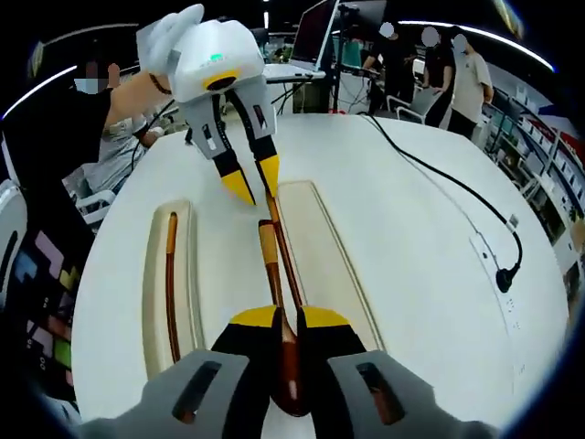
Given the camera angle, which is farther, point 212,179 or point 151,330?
point 212,179

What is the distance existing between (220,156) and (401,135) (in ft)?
1.481

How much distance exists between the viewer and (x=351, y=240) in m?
0.196

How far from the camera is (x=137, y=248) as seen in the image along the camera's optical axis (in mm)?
186

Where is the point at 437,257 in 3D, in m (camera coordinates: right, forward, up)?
(0.174, 0.174, -0.045)

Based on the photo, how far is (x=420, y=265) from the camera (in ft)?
0.558

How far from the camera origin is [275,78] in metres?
0.348

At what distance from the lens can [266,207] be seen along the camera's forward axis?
0.750 feet

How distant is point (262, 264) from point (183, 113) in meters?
0.162

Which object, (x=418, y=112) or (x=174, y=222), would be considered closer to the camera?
(x=174, y=222)

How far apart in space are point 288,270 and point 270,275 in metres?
0.017

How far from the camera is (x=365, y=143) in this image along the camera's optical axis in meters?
0.353

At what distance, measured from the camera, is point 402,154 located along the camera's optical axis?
0.332 m

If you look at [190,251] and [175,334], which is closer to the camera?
[175,334]

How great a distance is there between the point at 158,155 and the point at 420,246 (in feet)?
1.683

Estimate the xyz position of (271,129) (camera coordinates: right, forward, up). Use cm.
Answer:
(-1.8, 17.5, 8.9)

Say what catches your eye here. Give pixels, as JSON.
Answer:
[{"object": "black cable", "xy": [451, 178]}]

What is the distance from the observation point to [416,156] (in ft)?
1.083
